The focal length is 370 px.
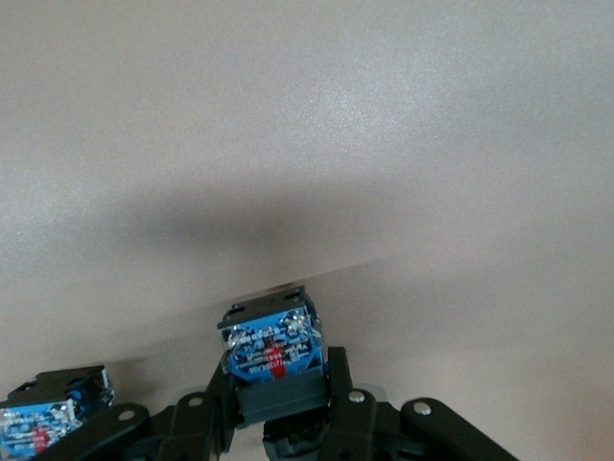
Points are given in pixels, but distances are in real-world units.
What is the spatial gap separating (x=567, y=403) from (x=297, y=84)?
0.674 ft

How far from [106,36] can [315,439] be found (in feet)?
0.595

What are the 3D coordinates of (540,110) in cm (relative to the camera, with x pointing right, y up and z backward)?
(10.2, 5.3, -16.2)

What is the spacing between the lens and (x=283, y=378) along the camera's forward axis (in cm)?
13.3

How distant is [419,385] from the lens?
0.185 meters

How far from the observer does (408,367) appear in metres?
0.183

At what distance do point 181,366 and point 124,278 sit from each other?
51mm

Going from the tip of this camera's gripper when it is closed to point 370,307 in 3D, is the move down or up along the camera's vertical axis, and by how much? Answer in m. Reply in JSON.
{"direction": "up", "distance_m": 0.024}

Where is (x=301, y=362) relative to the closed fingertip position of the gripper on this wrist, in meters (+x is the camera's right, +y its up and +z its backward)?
(0.008, 0.013, 0.030)

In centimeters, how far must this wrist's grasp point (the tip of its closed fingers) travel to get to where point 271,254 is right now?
5.1

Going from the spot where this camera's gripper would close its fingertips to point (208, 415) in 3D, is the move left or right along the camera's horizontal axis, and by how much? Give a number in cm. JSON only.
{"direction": "left", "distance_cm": 1.9}

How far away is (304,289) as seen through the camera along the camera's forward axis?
0.529ft

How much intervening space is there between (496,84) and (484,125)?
1.8cm

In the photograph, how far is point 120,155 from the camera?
0.536ft

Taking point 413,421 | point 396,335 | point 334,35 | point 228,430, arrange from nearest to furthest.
point 413,421, point 228,430, point 334,35, point 396,335

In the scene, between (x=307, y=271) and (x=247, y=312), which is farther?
(x=307, y=271)

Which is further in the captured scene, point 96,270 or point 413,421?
point 96,270

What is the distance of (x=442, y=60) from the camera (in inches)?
6.21

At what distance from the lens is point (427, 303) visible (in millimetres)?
177

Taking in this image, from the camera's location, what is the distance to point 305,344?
134 millimetres

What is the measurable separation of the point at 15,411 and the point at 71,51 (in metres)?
0.155

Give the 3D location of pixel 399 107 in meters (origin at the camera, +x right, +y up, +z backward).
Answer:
(0.039, 0.054, -0.161)

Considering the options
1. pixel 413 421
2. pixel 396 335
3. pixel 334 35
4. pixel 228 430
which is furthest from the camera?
pixel 396 335

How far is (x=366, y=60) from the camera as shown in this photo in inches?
6.20

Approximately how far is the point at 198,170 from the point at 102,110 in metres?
0.048

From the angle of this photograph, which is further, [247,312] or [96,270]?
[96,270]

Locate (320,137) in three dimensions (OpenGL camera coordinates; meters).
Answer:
(0.005, 0.041, -0.163)
